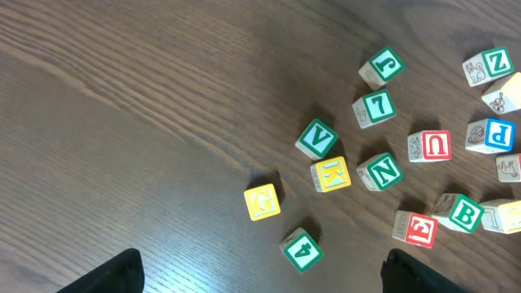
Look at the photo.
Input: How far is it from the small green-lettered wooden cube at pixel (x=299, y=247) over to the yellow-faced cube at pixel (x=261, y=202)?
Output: Around 0.058 meters.
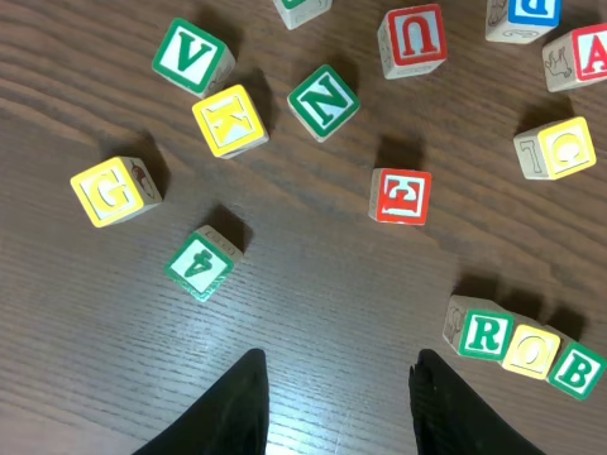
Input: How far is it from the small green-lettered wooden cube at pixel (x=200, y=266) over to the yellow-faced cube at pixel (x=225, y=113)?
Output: Around 0.085 meters.
